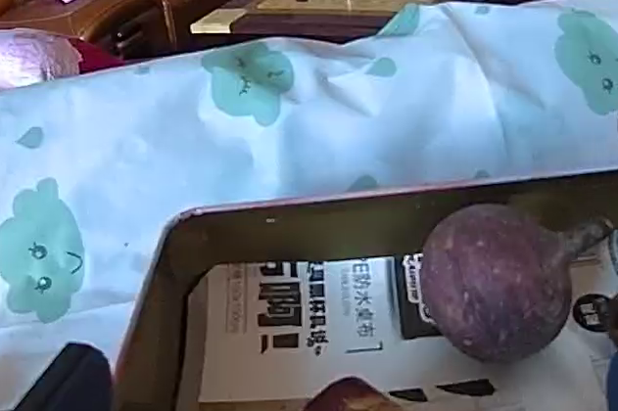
From the point of view of a person staring straight into this camera, is the large purple fruit @ (497, 275) toward their left or right? Return JSON. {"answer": "left"}
Suppose the image is mirrored across its horizontal midline. Is the large purple fruit @ (497, 275) then left or right of centre? Return JSON. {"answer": "right"}
